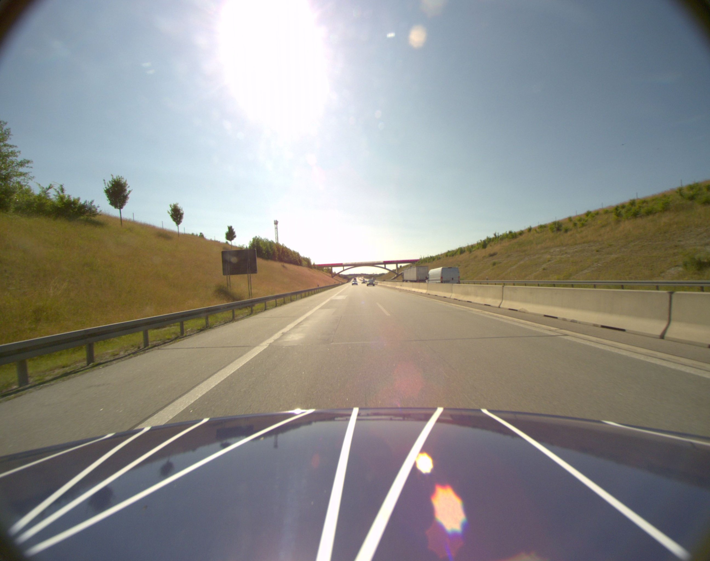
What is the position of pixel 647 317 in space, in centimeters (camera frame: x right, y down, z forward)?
(662, 78, 568)

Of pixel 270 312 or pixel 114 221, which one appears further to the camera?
pixel 114 221

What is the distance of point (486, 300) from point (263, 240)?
230 feet

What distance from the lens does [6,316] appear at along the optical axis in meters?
8.07

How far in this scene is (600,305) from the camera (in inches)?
267

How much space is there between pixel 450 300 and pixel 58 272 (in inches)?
831

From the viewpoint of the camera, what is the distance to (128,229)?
2639 cm

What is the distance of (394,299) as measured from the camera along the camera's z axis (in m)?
19.5

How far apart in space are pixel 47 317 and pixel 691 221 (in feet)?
156

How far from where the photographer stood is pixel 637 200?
37366mm

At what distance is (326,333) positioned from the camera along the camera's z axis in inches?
310

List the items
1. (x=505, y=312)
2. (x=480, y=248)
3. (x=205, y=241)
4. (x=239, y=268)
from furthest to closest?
(x=480, y=248) → (x=205, y=241) → (x=239, y=268) → (x=505, y=312)

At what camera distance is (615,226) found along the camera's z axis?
3427cm

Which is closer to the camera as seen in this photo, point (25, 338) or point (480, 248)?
point (25, 338)

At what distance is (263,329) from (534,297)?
33.0ft

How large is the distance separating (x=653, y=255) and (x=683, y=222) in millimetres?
6693

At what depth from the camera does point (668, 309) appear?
17.4 ft

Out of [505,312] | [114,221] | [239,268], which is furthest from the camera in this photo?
[114,221]

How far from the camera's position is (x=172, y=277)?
1897 centimetres

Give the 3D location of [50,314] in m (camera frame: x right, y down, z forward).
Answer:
(-11.16, 1.14, 9.11)

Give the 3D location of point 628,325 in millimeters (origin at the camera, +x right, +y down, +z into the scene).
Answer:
(6564, 1009, 6022)

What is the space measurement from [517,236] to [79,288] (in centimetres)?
7523

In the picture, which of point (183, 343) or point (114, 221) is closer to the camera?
point (183, 343)
